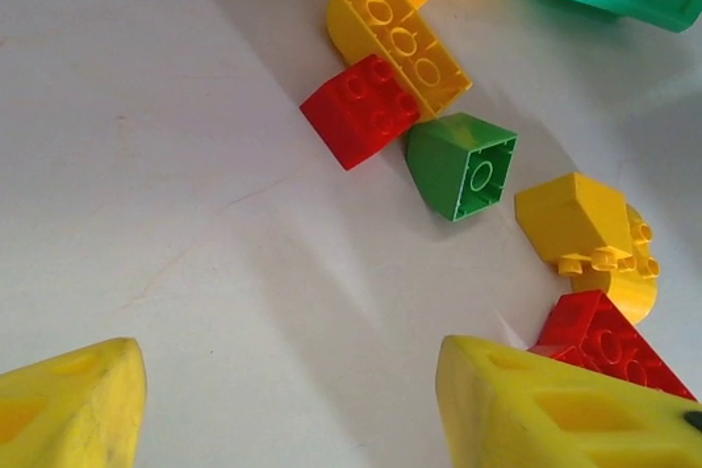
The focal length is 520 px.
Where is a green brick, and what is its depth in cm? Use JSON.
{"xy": [458, 153], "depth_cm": 19.5}
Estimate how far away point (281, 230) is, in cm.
18.0
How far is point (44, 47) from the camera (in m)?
0.165
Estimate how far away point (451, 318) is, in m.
0.199
